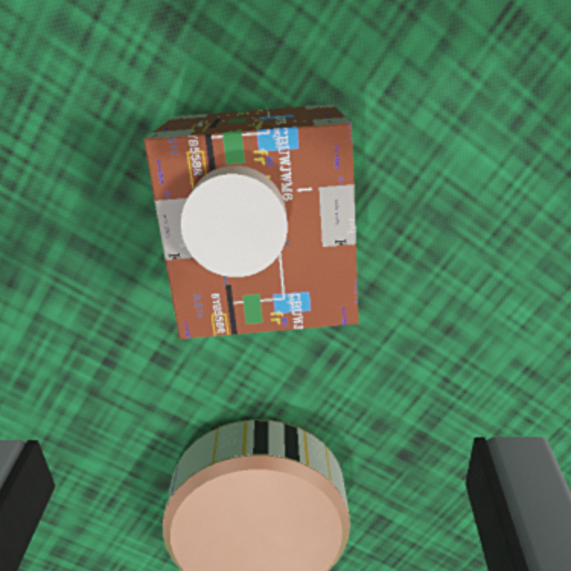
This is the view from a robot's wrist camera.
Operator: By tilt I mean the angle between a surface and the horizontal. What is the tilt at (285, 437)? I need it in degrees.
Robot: 90°.
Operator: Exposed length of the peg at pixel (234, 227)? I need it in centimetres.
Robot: 1.3 centimeters.
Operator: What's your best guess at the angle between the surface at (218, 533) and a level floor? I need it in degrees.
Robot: 0°.
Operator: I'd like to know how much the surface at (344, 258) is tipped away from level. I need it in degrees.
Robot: 0°.
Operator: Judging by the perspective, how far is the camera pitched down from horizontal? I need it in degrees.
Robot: 68°.
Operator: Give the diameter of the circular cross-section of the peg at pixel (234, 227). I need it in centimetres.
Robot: 3.0 centimeters.
